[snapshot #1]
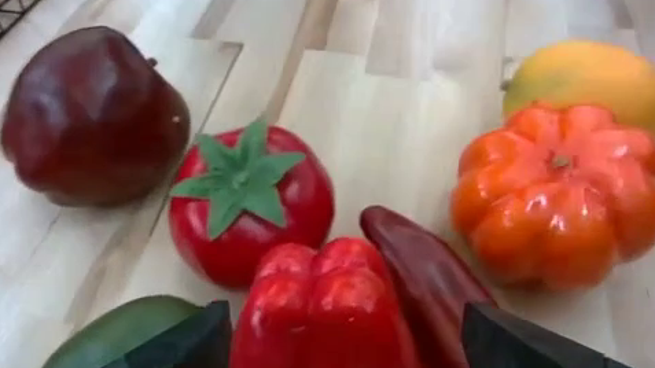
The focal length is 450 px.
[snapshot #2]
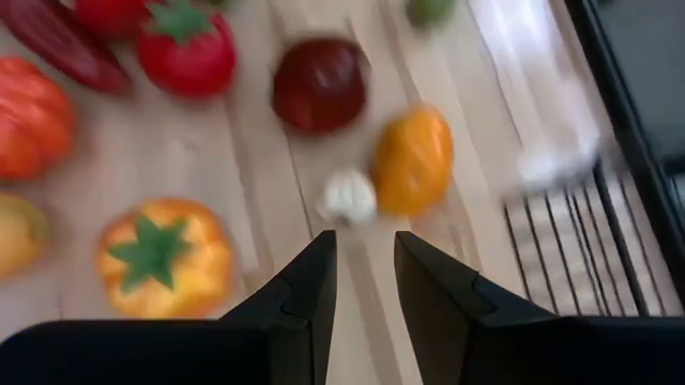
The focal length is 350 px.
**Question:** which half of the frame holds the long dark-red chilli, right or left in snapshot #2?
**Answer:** left

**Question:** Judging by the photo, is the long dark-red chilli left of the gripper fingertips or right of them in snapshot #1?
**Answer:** right

